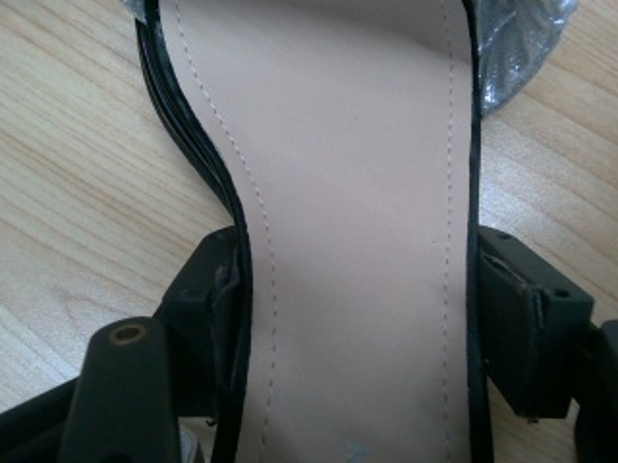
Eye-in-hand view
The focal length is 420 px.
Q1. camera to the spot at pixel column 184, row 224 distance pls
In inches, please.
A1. I'd estimate 4.8 inches.

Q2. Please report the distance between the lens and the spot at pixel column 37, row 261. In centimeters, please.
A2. About 12.4 centimeters.

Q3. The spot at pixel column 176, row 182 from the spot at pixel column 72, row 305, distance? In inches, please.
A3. Around 1.8 inches.

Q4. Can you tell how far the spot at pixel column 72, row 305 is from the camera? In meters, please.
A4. It's about 0.122 meters away.

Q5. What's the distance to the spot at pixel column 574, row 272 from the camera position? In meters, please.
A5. 0.113 meters, roughly.

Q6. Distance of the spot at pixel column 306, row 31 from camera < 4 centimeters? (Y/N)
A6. N

